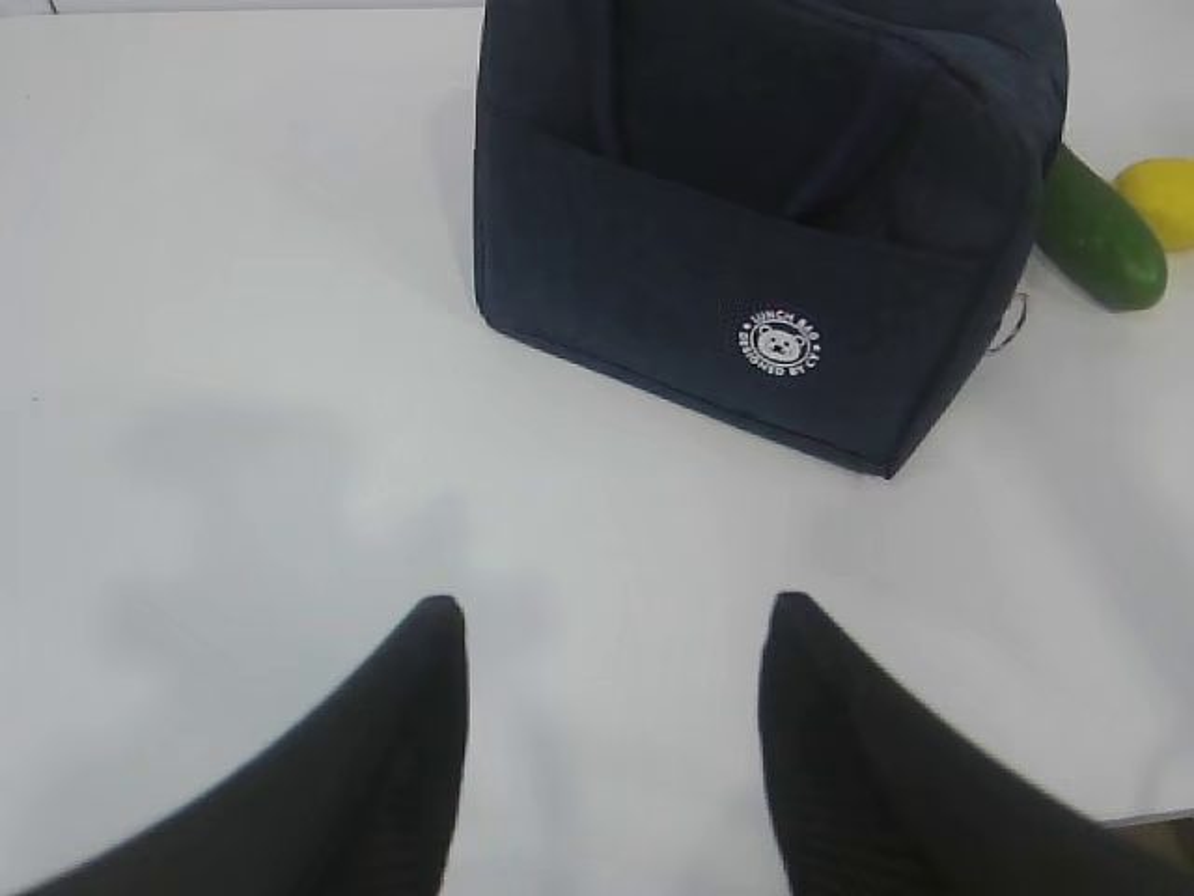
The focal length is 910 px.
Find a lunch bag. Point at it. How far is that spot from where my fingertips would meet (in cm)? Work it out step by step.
Where the fingertips would meet: at (614, 660), depth ~ 12.0 cm
Lunch bag: at (747, 208), depth ~ 34.3 cm
Ahead = object depth - fingertip depth = 34.3 - 12.0 = 22.3 cm
Right of the fingertips ~ 5.4 cm
Down from the fingertips ~ -11.0 cm
Total distance = sqrt(ahead**2 + right**2 + down**2) = sqrt(22.3**2 + 5.4**2 + (-11.0)**2) = 25.4 cm
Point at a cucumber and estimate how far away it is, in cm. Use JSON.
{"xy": [1101, 232], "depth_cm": 48.4}
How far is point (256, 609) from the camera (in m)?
0.364
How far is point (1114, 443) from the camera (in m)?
0.443
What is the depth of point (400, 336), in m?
0.454
